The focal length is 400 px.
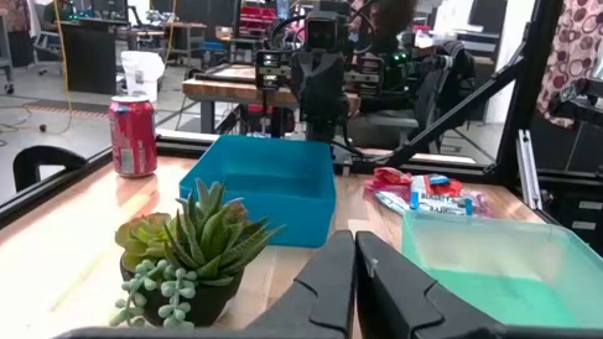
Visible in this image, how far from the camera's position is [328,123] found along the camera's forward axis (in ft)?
2.370

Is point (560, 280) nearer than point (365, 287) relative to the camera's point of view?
No

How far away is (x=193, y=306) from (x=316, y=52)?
0.396m

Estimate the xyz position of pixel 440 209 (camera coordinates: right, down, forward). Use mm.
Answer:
(208, 60, 588)

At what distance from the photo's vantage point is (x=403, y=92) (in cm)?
190.6

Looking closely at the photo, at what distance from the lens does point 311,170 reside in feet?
2.291

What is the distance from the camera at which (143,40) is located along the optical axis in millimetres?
5187

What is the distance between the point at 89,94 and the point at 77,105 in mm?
531

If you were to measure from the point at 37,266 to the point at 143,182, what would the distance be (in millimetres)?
244

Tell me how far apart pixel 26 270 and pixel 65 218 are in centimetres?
11.7

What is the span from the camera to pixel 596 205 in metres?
0.743

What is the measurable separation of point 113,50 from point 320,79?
528.1cm

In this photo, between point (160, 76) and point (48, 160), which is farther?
point (160, 76)

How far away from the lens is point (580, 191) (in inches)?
29.05

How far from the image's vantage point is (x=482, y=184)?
751 millimetres

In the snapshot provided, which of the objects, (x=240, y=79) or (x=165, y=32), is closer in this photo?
(x=240, y=79)

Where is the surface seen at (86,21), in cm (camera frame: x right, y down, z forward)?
(-256.5, -176.4, 493.3)

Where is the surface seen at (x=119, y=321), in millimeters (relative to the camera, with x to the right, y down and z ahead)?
(-134, 112, 297)

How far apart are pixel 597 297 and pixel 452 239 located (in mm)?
148

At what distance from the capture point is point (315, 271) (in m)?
0.078

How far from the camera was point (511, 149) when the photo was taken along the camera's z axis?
73.1cm

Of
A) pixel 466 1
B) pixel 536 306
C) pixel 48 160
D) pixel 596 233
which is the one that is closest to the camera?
pixel 536 306

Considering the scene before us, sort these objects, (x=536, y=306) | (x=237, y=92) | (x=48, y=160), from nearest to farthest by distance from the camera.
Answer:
(x=536, y=306)
(x=48, y=160)
(x=237, y=92)
